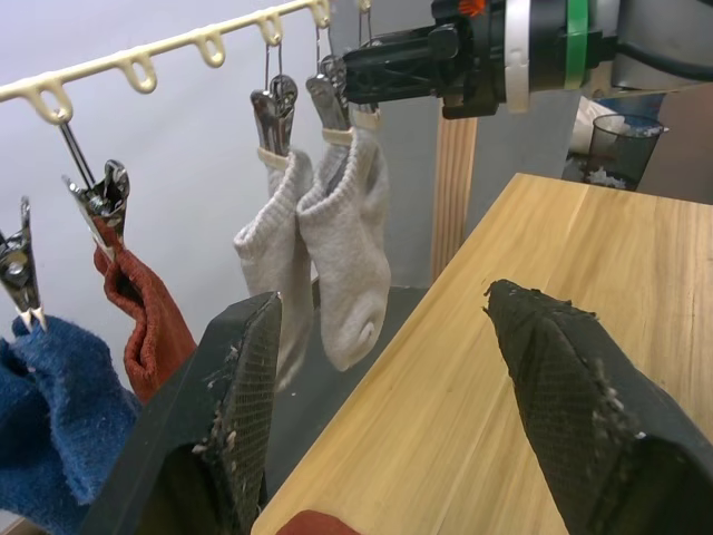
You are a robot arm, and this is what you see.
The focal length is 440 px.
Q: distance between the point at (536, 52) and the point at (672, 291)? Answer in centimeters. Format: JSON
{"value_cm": 32.7}

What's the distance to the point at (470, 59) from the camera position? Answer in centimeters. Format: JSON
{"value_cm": 21.3}

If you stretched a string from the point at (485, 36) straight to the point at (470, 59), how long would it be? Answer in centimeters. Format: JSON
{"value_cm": 1.2}

